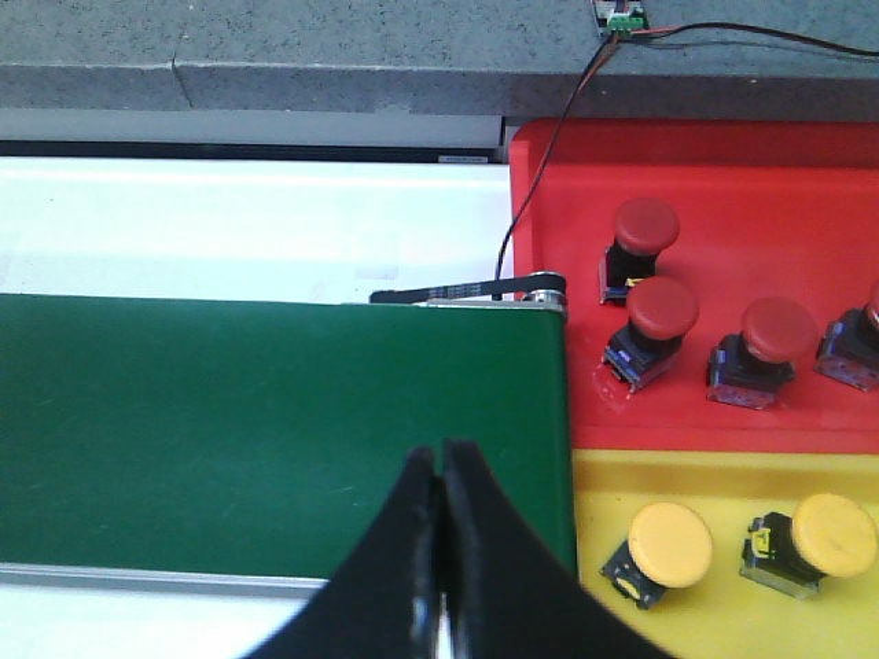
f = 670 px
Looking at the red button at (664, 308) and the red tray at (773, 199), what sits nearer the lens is the red button.
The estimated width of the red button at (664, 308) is 36 millimetres.
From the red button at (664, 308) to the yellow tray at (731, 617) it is 166 millimetres.
